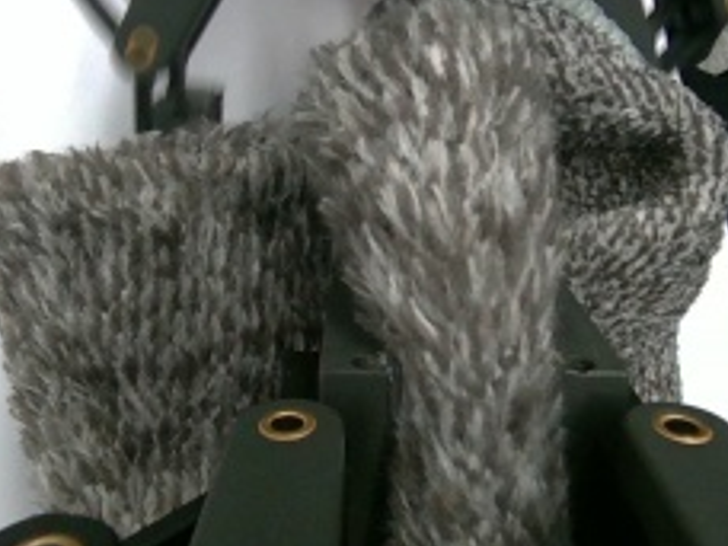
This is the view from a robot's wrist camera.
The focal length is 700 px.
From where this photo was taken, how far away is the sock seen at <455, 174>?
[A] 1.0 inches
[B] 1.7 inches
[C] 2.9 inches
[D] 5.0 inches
[C] 2.9 inches
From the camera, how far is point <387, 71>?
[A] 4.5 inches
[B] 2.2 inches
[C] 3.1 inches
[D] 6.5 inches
[C] 3.1 inches
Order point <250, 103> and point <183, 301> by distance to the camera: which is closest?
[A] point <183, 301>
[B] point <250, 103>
[A] point <183, 301>
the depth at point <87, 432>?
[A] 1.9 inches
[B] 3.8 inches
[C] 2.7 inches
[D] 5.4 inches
[B] 3.8 inches
